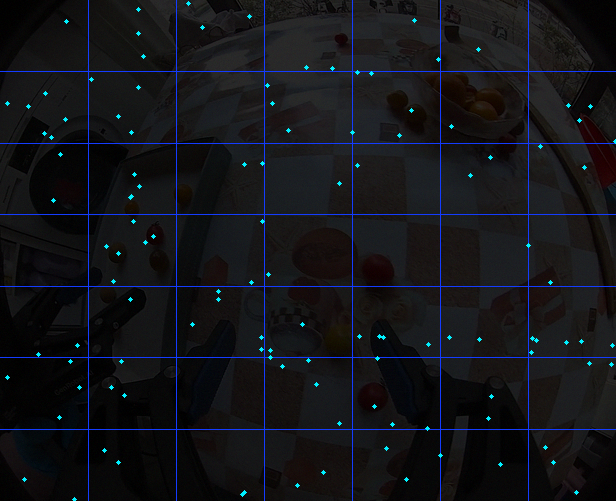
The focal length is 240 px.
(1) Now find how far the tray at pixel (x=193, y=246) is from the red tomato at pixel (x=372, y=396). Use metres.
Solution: 0.197 meters.
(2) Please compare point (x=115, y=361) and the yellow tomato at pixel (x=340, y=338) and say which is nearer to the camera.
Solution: The yellow tomato at pixel (x=340, y=338).
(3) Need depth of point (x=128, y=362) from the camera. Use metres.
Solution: 0.228 meters.
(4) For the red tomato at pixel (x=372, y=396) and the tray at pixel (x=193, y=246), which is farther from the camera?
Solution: The tray.
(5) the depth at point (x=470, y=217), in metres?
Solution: 0.160 meters.
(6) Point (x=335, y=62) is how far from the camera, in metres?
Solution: 0.231 meters.
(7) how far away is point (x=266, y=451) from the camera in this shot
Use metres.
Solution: 0.169 meters.
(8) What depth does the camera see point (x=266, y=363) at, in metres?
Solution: 0.187 meters.
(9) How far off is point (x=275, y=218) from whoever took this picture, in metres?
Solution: 0.208 meters.
